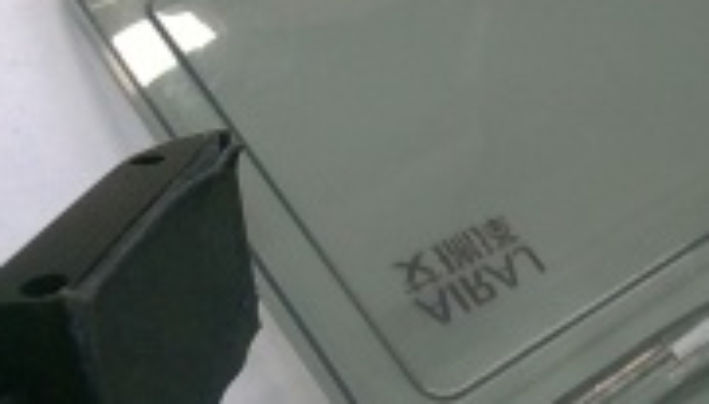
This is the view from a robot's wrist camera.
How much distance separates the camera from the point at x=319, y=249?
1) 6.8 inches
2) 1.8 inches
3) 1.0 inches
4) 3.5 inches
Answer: 1
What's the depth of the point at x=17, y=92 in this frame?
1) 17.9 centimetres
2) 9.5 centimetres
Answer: 1
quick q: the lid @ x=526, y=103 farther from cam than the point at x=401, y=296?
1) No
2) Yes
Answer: 2
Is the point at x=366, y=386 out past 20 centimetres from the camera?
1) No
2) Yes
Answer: 1
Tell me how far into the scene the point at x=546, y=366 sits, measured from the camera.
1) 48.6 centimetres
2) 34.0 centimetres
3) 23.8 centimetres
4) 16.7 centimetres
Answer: 4
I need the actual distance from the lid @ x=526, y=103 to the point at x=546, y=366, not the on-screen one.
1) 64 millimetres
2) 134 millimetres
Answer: 1
